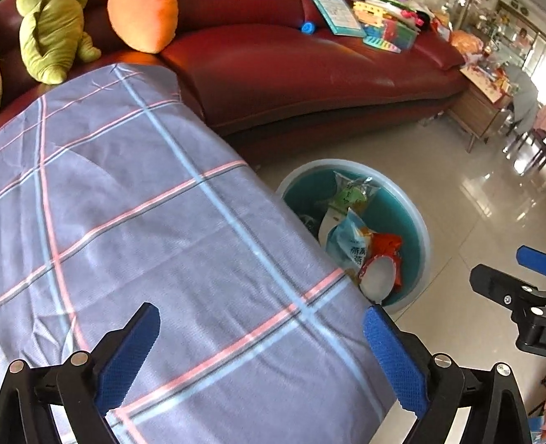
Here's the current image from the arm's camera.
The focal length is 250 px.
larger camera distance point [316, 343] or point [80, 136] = point [80, 136]
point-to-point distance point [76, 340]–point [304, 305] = 187 millimetres
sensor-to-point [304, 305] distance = 187 millimetres
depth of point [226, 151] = 265 millimetres
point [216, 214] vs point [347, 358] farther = point [216, 214]
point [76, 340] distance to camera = 138 millimetres
